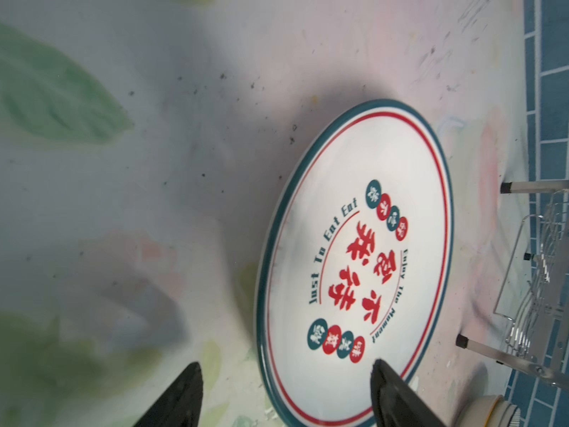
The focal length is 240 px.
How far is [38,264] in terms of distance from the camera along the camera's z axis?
0.075 meters

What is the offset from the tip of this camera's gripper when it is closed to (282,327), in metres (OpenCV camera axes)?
(-0.002, 0.003, 0.036)

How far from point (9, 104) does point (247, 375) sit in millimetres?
135

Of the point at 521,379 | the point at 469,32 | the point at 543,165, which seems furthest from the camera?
the point at 521,379

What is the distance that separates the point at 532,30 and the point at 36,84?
564 mm

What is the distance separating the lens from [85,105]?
80mm

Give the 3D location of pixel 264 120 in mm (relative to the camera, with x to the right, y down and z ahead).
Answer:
(-10, -41, 117)

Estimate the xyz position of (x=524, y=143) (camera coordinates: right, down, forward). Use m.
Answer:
(0.413, -0.111, 0.415)

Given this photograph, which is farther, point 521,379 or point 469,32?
point 521,379

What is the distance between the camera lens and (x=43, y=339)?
7.6cm

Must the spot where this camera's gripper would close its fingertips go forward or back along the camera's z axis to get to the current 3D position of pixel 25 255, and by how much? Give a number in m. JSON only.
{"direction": "back", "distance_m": 0.019}

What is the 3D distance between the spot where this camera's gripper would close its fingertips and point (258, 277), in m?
0.037

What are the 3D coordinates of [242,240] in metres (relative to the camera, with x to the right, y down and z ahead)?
(-0.020, 0.013, 0.115)

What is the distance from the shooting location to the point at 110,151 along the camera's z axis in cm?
8.4

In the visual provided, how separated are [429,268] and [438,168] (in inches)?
3.34

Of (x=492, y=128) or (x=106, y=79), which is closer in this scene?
(x=106, y=79)

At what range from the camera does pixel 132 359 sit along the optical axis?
9.1cm

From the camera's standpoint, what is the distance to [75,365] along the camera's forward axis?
8.1 centimetres

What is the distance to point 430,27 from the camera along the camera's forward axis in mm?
197

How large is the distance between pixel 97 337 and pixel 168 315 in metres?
0.023

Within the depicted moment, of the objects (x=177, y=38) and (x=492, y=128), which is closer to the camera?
(x=177, y=38)

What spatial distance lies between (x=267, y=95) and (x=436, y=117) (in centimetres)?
18.0

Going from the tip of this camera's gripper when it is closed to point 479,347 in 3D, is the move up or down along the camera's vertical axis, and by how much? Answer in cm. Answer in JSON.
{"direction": "down", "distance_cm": 10.7}

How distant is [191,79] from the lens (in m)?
0.097

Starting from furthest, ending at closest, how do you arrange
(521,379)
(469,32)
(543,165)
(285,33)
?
(521,379) > (543,165) > (469,32) > (285,33)

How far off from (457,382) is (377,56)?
1.418 feet

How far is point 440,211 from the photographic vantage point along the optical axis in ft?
0.694
